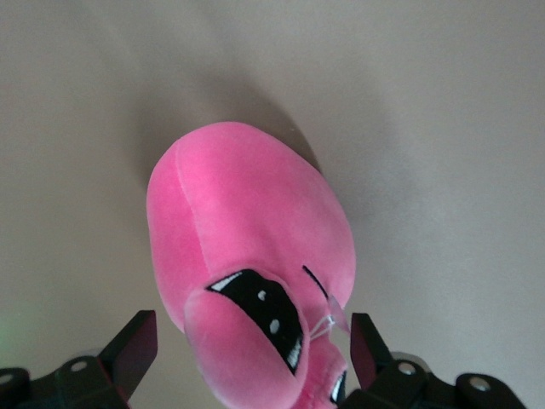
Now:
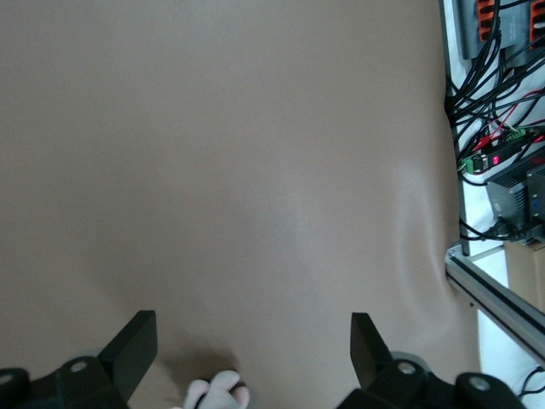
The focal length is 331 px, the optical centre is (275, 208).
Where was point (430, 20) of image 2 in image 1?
out of view
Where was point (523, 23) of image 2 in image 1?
out of view
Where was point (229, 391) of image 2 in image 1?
out of view
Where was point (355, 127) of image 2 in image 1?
out of view
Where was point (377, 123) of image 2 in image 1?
out of view
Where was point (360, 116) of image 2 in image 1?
out of view
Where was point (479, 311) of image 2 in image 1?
out of view
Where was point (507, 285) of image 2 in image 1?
out of view
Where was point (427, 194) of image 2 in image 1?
out of view
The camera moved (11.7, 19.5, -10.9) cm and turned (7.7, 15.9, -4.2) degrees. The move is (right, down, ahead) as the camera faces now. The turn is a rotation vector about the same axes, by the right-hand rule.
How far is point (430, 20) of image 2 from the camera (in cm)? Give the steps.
In image 1: out of view, so can't triangulate
Estimated depth ~ 43.8 cm
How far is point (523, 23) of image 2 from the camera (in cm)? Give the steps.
In image 1: out of view, so can't triangulate
Estimated depth ~ 44.1 cm
